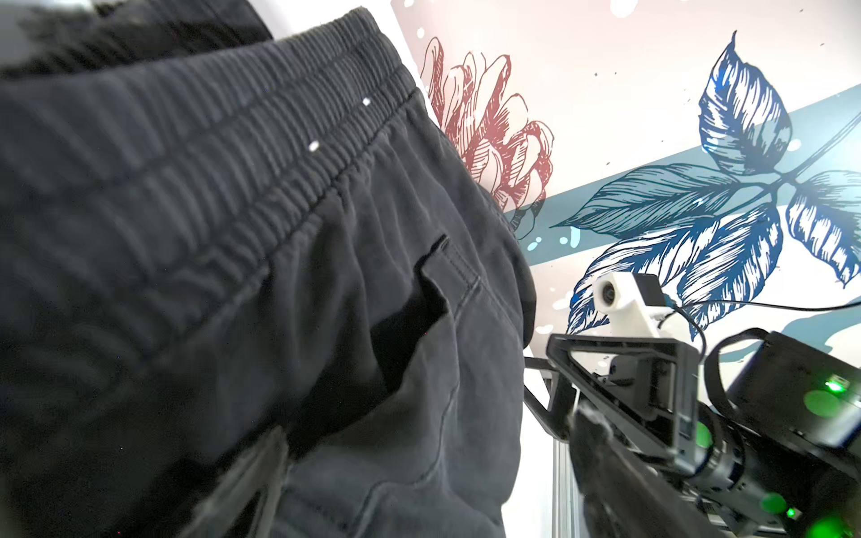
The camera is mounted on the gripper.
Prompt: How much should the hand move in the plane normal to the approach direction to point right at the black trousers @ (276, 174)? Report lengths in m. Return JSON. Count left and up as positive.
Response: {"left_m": 0.044, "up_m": 0.070}

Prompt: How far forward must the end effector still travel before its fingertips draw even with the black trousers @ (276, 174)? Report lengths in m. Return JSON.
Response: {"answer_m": 0.026}

